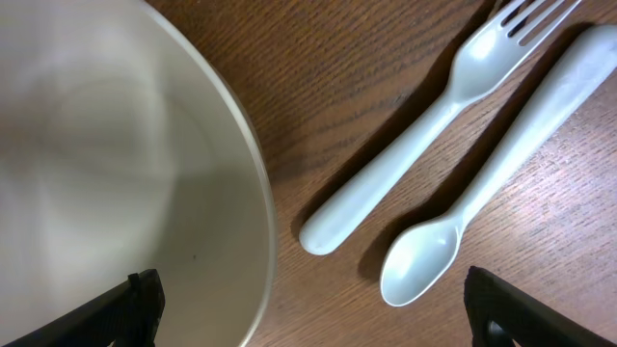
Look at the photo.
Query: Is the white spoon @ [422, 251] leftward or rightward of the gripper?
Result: right
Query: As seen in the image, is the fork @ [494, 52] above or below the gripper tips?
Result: above
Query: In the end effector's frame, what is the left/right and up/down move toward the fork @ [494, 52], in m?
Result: right 0.082; up 0.063
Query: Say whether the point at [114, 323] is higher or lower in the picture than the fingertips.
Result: lower
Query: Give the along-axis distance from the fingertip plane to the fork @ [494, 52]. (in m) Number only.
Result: 0.074
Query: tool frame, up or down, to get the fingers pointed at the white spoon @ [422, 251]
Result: down
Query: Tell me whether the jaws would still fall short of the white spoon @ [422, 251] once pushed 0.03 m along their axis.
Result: yes
